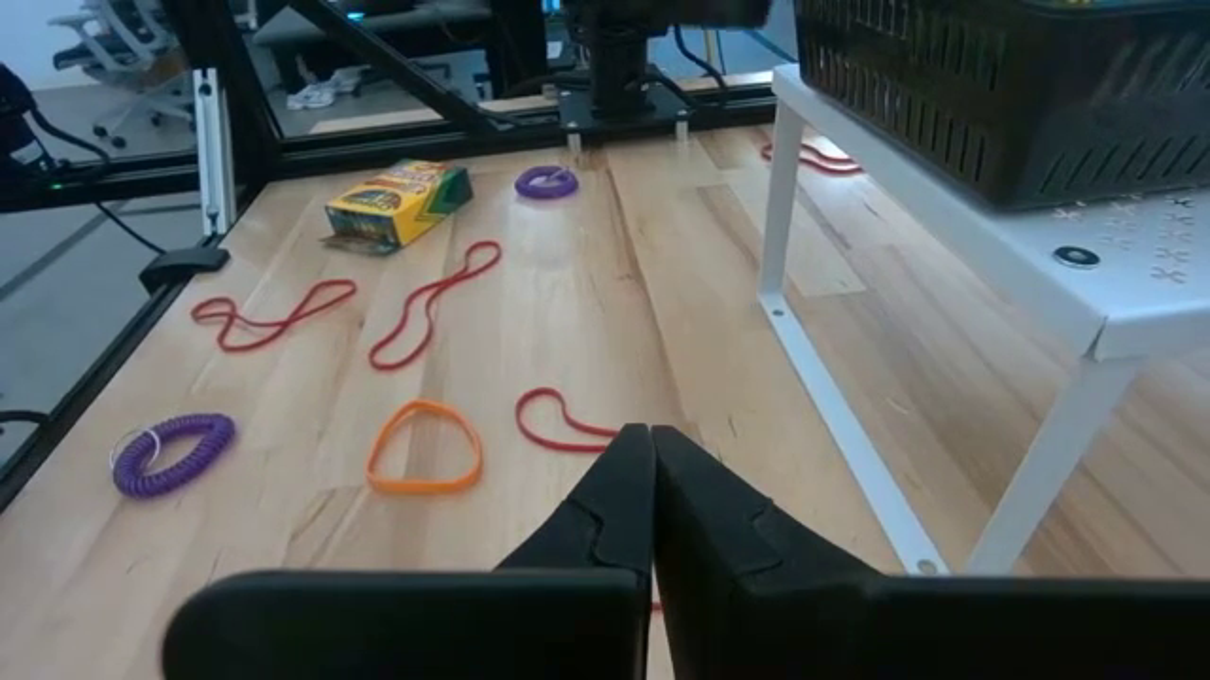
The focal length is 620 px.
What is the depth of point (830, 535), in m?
0.247
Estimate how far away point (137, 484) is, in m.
0.292
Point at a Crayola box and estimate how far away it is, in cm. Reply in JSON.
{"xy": [397, 204], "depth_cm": 47.1}
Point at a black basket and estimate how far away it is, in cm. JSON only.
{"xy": [1044, 95], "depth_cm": 13.9}
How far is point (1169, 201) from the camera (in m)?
0.164
